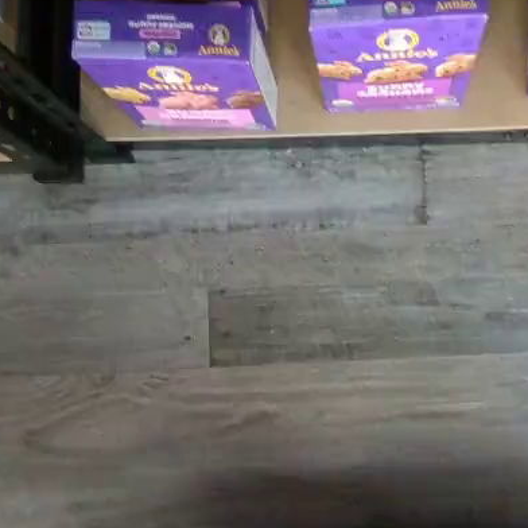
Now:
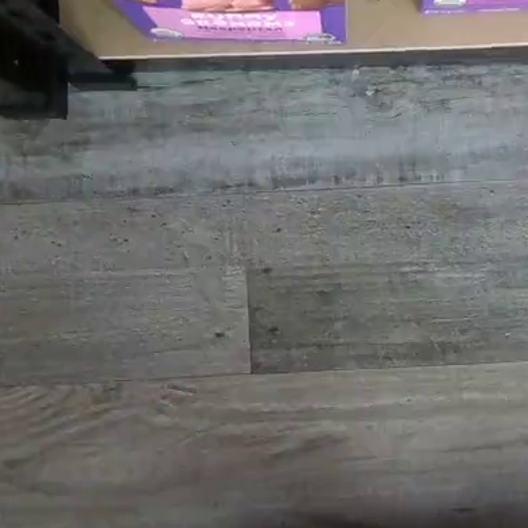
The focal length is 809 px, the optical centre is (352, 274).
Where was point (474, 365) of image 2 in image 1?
[372, 360]
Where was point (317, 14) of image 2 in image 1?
[248, 111]
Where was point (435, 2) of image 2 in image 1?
[333, 103]
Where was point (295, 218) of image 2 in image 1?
[244, 254]
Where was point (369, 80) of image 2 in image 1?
[298, 156]
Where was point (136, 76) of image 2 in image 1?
[133, 153]
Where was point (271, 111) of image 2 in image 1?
[228, 178]
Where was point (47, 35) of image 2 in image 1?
[71, 125]
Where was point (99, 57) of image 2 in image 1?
[106, 139]
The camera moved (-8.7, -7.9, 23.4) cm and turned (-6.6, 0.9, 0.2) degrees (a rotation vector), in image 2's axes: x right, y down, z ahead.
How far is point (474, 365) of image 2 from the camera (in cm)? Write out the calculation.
In image 1: (372, 360)
Lens distortion: small
With the camera's turn undone = (372, 360) rotated by (6.6, -0.9, -0.2) degrees = (359, 266)
Disparity in x = 359 - 474 = -115 px
Pixels from centre = 359 - 352 = 7 px
Depth = (focal length · move right - pixels from centre · move ahead) / disparity = (809 · (-8.7) - 7 · 23.4) / (-115) = (-7038.3 - 163.8) / (-115) = -7202.1 / (-115) = 62.6 cm
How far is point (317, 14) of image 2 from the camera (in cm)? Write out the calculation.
In image 1: (248, 111)
Lens distortion: small
With the camera's turn undone = (248, 111) rotated by (6.6, -0.9, -0.2) degrees = (231, 11)
Disparity in x = 231 - 317 = -86 px
Pixels from centre = 231 - 352 = -121 px
Depth = (focal length · move right - pixels from centre · move ahead) / disparity = (809 · (-8.7) - (-121) · 23.4) / (-86) = (-7038.3 - (-2831.4)) / (-86) = -4206.9 / (-86) = 48.9 cm
